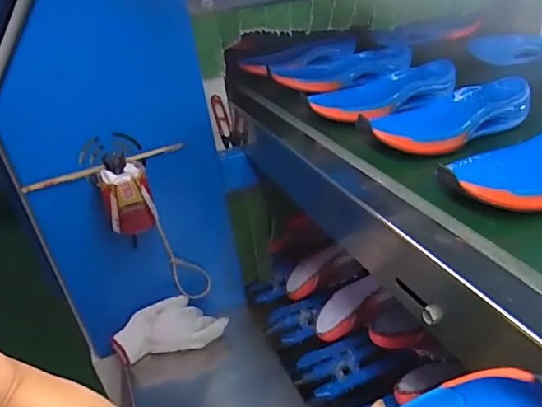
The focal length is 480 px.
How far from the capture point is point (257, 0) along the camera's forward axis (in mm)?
766

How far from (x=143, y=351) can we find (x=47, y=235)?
0.813 feet

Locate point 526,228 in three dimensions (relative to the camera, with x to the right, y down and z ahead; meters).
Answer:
(0.223, 0.021, 0.395)

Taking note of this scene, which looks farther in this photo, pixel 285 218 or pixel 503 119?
pixel 285 218

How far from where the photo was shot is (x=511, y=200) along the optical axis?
39.6 cm

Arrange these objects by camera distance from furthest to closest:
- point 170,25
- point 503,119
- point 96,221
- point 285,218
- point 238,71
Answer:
point 285,218, point 238,71, point 96,221, point 170,25, point 503,119

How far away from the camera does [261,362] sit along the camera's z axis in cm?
81.0

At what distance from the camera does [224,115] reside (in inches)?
32.00

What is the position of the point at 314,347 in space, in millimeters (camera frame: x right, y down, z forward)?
(80, 260, 850)

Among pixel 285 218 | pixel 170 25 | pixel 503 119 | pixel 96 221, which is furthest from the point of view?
pixel 285 218

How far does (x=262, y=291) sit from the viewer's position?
3.300 ft

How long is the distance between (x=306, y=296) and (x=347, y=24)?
51.6 cm

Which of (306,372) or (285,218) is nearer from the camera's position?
(306,372)

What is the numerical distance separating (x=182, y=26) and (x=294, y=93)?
0.189 metres

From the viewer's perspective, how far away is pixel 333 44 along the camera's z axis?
0.916 metres

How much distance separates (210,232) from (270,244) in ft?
0.640

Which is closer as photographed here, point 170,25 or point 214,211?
point 170,25

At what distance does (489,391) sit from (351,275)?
792mm

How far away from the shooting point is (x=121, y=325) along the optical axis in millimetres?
818

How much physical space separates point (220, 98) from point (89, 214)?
0.275m

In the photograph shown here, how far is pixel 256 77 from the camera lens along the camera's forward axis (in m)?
0.876

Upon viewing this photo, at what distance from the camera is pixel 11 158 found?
2.291ft

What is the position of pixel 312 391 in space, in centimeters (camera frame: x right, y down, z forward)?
(6.9, 30.6, 76.3)
